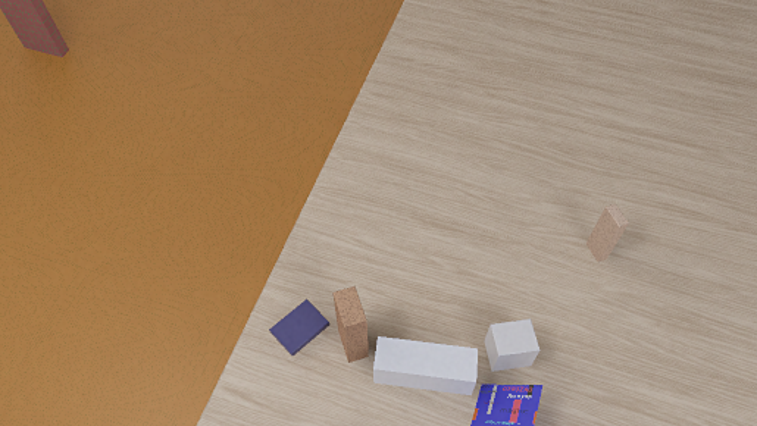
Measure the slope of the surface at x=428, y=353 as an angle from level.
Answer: 0 deg
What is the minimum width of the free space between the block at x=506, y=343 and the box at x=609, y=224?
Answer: 0.129 m
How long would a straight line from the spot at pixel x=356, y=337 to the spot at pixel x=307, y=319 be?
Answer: 0.085 m
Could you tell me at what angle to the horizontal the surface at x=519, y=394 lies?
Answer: 43 deg
